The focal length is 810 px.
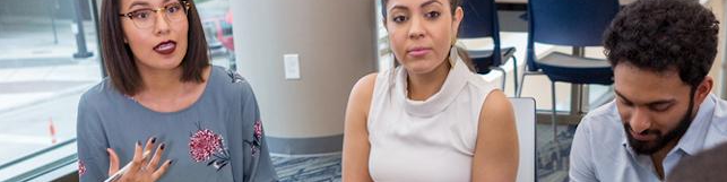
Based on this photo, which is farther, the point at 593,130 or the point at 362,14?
the point at 362,14

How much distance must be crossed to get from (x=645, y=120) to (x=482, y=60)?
2.49 m

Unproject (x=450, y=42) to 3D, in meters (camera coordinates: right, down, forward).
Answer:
(0.18, -0.10, 1.73)

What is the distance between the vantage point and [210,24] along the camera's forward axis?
176 inches

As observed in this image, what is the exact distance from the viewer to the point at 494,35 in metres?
3.91

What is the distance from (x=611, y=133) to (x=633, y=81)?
201 millimetres

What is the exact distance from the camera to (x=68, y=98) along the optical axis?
162 inches

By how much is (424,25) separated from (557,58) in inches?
100

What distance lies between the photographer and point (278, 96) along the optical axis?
4085 mm

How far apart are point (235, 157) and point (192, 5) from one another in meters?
0.35

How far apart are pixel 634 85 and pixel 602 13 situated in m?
2.29

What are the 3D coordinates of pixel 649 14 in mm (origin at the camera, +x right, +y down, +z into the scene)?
(491, -132, 1417)

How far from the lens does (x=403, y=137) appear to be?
1716mm

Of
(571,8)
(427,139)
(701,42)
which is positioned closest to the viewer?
(701,42)

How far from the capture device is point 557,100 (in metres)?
4.84

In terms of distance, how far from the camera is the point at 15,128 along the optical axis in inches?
154

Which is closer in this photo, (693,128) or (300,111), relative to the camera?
(693,128)

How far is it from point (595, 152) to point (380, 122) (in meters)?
0.45

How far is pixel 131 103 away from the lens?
66.8 inches

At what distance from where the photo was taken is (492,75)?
4706 millimetres

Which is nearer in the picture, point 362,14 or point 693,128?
point 693,128

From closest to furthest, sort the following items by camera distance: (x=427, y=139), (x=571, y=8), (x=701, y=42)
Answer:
(x=701, y=42) → (x=427, y=139) → (x=571, y=8)

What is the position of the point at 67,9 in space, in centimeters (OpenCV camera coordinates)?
(-143, -39, 386)
